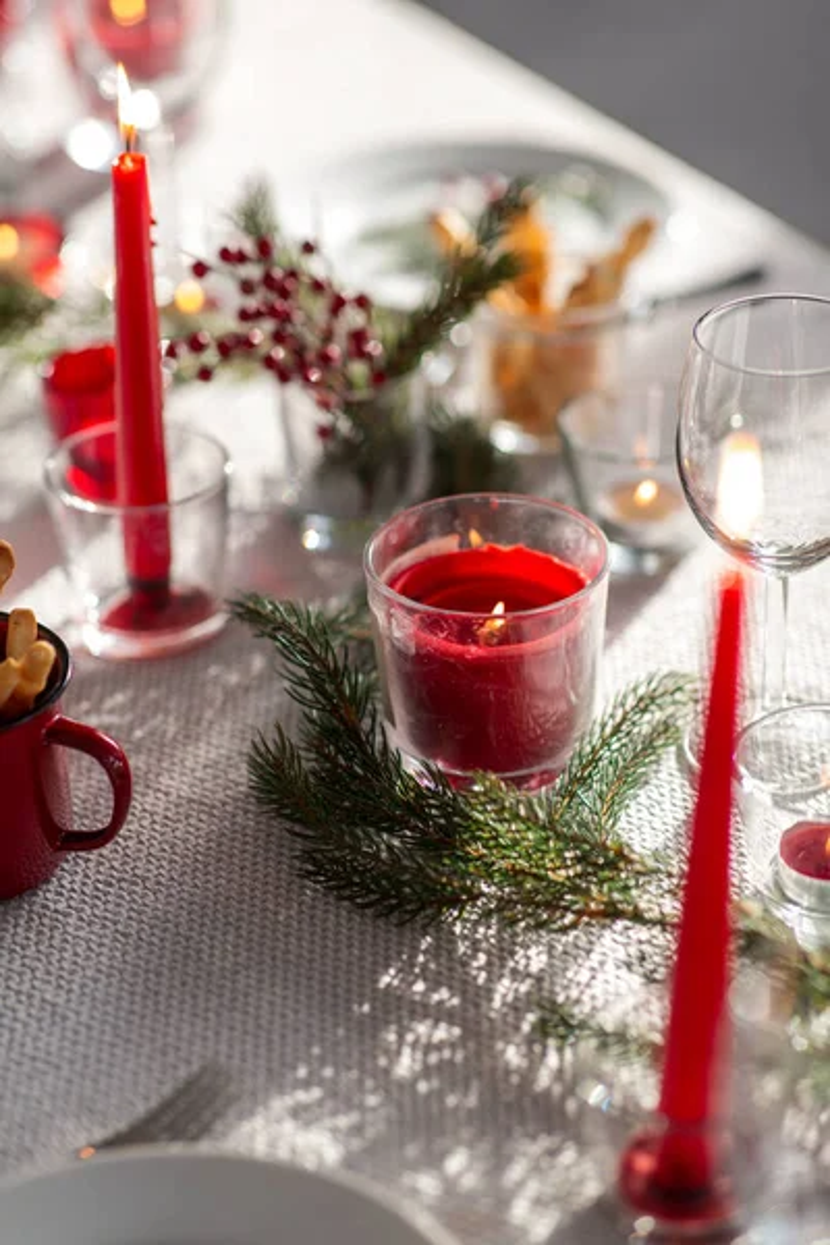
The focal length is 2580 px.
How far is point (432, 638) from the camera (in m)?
0.882
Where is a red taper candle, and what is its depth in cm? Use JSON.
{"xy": [702, 976], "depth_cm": 70.8}
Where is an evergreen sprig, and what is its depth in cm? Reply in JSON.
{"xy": [449, 824], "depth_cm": 86.7}
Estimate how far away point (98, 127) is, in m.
1.369
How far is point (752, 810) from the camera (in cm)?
87.3
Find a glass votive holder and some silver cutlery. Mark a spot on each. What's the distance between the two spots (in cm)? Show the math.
Glass votive holder: pixel (488, 633), depth ≈ 87.8 cm
Silver cutlery: pixel (173, 1115), depth ≈ 79.6 cm
Difference across the image ≈ 17.9 cm
Depth difference = 87.8 - 79.6 = 8.2 cm
Distance = √(difference across the image² + depth difference²) = √(17.9² + 8.2²) = 19.7 cm
